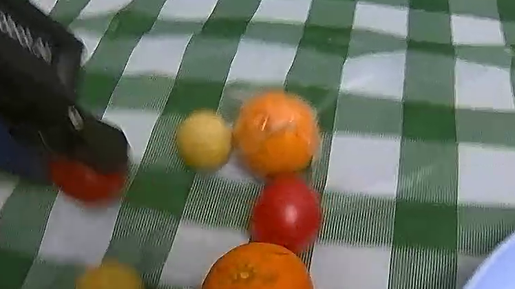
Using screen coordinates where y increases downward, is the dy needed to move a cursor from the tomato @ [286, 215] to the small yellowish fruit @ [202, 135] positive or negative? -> Negative.
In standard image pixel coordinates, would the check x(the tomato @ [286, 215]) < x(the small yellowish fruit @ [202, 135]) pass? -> No.
